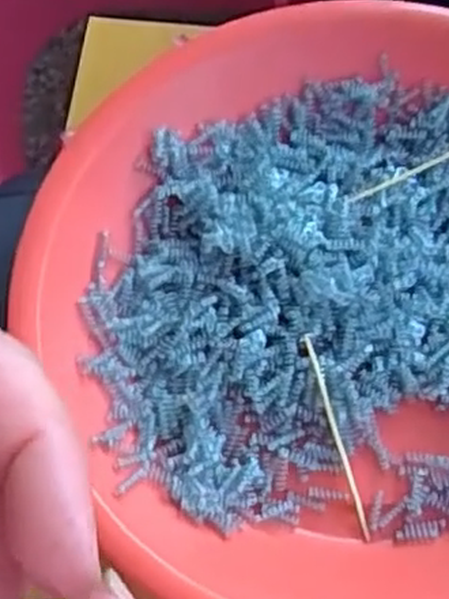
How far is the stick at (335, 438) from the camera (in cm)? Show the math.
Edge pixels: (305, 335), (370, 540)
Physical span ≈ 6.2 cm
Span in pixels = √((370 - 305)² + (540 - 335)²) = 215 px
Focal length ≈ 840 px
Depth = focal length · physical span / span in pixels = 840 · 6.2 / 215 = 24.2 cm
